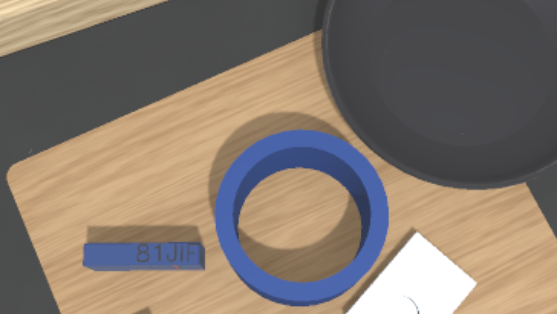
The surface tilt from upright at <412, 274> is 90 deg.
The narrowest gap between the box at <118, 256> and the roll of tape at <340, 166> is 0.4 inches.
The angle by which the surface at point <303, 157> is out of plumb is 0 deg.
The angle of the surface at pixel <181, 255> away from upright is 89 deg.
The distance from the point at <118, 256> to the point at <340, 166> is 5.4 inches.
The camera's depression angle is 75 deg.
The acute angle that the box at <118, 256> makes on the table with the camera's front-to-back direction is 89 deg.
